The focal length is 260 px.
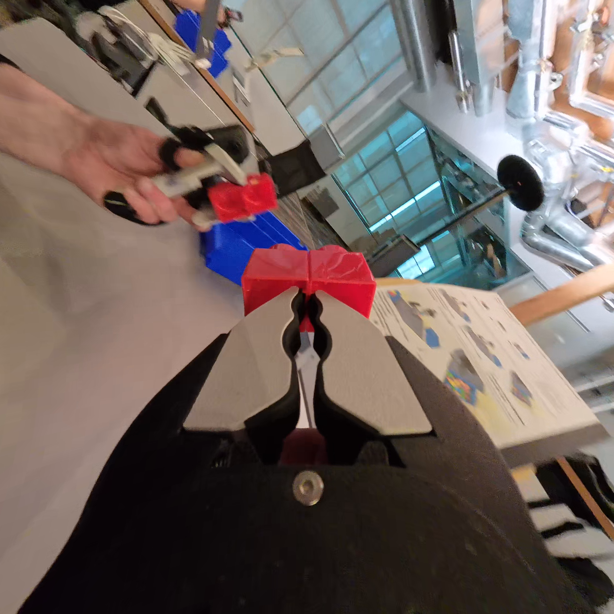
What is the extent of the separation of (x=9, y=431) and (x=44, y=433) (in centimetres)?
2.1

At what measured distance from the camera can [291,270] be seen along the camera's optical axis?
0.132 m

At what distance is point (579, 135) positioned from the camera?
2.293m

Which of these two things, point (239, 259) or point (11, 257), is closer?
point (11, 257)

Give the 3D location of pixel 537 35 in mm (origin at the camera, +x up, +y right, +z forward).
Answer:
(2235, 1900, 2122)

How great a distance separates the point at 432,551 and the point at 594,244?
3.552 metres

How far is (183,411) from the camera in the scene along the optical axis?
0.223ft

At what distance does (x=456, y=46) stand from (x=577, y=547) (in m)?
4.769

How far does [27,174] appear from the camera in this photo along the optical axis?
1.006 ft

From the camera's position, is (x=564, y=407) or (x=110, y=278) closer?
(x=110, y=278)

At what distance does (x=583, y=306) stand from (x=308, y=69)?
5.218 m

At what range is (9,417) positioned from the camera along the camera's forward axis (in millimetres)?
201

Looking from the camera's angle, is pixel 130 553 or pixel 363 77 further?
pixel 363 77

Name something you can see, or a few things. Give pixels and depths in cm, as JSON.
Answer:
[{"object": "board", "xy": [465, 358], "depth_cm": 40.5}, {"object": "grey table", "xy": [83, 332], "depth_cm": 27.1}, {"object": "blue bin", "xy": [232, 246], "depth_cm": 45.7}]

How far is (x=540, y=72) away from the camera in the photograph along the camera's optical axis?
225.6 cm

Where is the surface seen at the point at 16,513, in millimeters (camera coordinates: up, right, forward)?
(-146, -205, 182)

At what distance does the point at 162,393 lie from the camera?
73 mm

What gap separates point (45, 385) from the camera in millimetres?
228
